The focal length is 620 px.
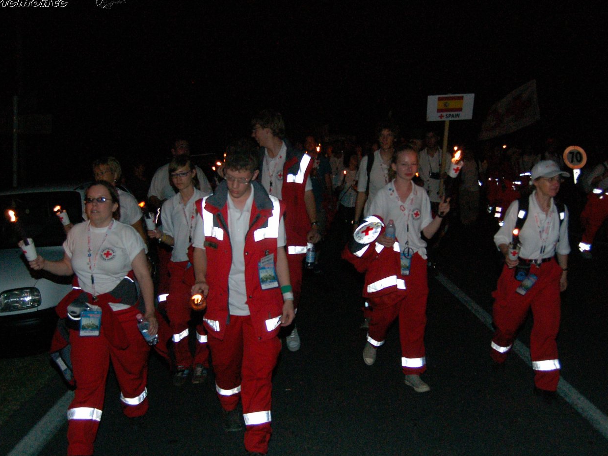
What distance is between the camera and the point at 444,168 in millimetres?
6727

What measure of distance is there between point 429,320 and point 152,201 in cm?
379

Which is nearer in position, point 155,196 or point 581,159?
point 581,159

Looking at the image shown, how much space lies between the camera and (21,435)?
15.9ft

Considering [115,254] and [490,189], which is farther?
[490,189]

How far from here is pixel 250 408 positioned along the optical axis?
4260 mm

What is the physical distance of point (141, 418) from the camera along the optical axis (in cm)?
493

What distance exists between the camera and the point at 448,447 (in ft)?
14.6

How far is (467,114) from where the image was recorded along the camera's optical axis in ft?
27.3

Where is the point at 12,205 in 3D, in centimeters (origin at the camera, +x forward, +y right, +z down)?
(735, -346, -26)

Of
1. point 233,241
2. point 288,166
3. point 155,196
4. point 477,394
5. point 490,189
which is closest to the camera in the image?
point 233,241

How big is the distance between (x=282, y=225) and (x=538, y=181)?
2344mm

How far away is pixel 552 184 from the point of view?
17.0 feet

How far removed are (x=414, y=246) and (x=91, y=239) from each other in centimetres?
278

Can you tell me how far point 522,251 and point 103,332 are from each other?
3502 millimetres

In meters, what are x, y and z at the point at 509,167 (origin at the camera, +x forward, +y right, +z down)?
(14.32, 4.78, -1.41)

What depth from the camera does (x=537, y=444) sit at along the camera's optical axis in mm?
4437

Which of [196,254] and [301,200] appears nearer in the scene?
[196,254]

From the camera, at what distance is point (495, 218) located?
51.1ft

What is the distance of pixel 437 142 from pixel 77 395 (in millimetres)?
9691

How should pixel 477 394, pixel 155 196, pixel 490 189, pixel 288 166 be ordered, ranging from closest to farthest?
pixel 477 394, pixel 288 166, pixel 155 196, pixel 490 189

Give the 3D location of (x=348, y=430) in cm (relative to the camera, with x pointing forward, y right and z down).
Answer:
(475, 34, 156)

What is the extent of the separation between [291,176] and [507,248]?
2.35 m
